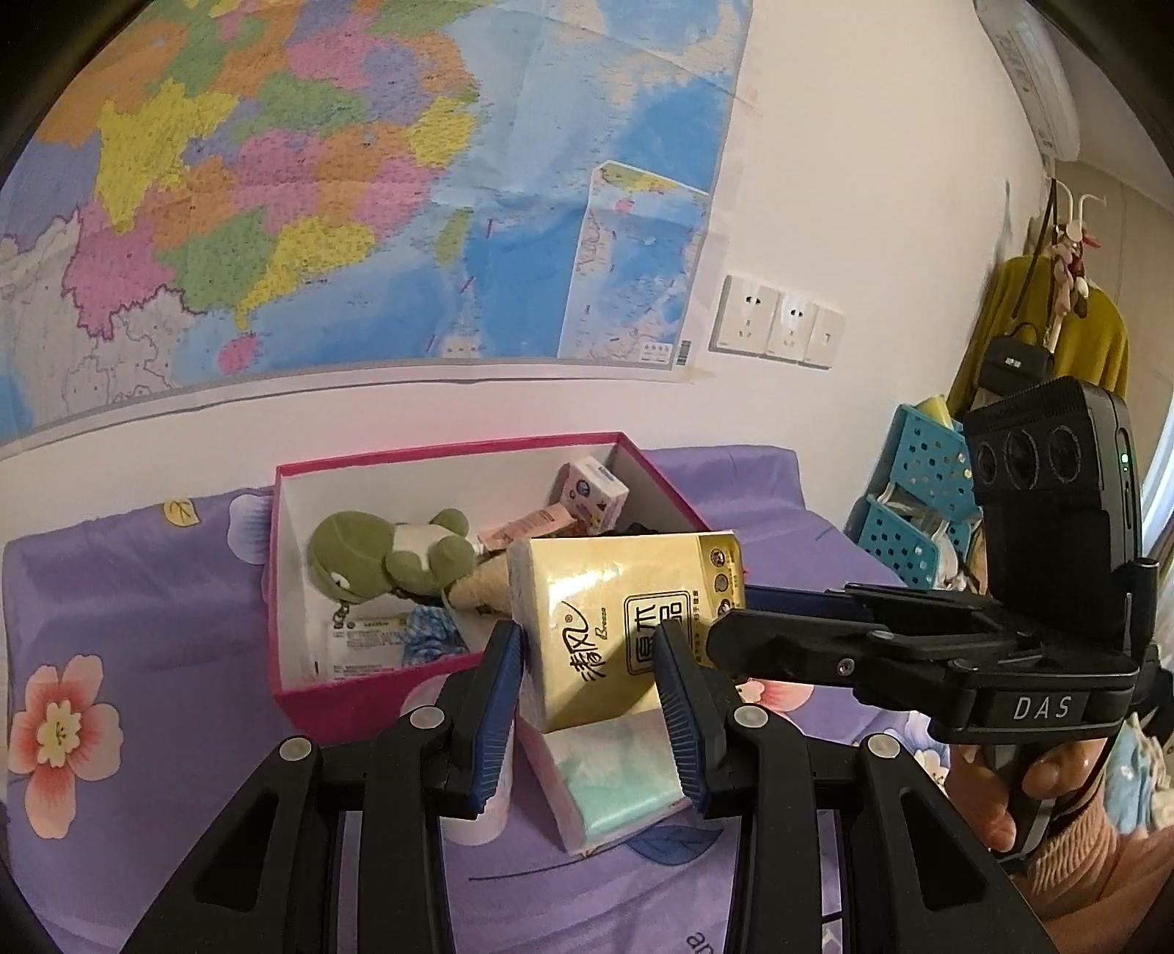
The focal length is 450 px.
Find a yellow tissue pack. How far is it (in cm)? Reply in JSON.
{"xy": [588, 601], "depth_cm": 11.9}
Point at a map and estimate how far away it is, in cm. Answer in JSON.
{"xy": [271, 194], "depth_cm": 19.5}
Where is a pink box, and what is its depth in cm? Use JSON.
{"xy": [495, 481], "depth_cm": 36.0}
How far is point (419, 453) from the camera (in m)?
0.310
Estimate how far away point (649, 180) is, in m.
0.315
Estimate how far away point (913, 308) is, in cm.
59.5
